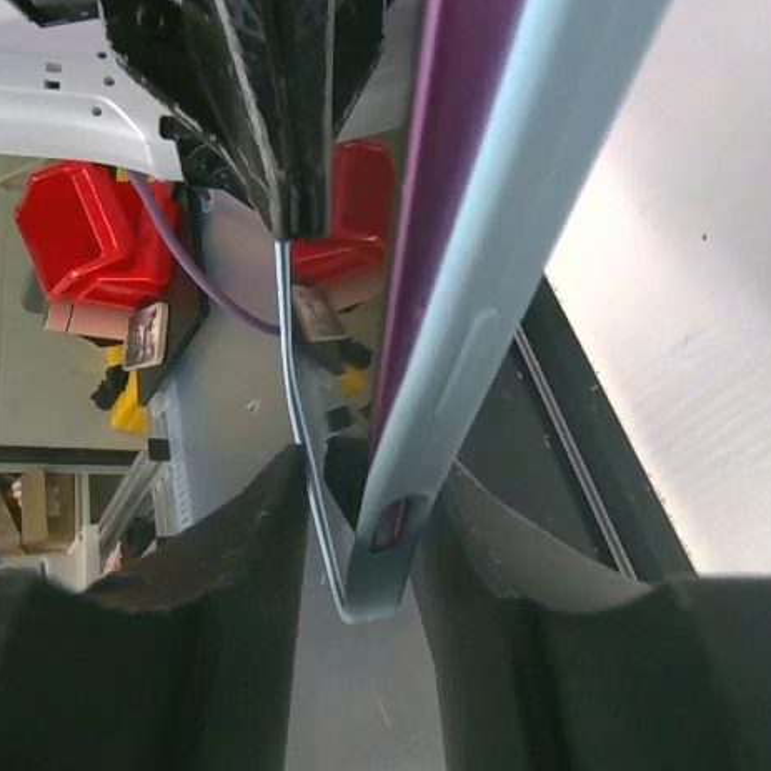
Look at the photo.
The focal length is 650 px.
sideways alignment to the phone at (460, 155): right: 1.1 cm
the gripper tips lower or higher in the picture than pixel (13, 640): higher
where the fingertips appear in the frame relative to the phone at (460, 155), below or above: below
